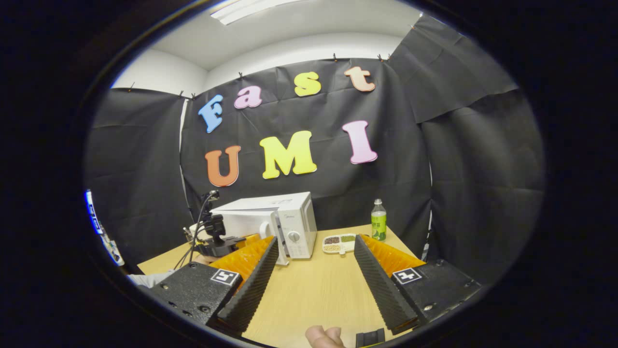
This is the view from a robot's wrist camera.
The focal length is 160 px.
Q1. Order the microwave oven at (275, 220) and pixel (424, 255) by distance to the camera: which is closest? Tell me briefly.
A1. The microwave oven at (275, 220).

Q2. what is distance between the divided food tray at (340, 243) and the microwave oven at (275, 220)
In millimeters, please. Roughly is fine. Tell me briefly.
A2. About 316 millimetres.

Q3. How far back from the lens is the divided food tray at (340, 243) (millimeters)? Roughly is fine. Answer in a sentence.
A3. It's roughly 605 millimetres from the lens.

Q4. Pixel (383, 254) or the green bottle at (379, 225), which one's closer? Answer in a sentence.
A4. Pixel (383, 254) is nearer.

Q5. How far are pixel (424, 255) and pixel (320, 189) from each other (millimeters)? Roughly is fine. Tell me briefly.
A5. Close to 1002 millimetres.

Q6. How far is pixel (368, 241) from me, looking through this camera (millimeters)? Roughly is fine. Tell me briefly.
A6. 129 millimetres.

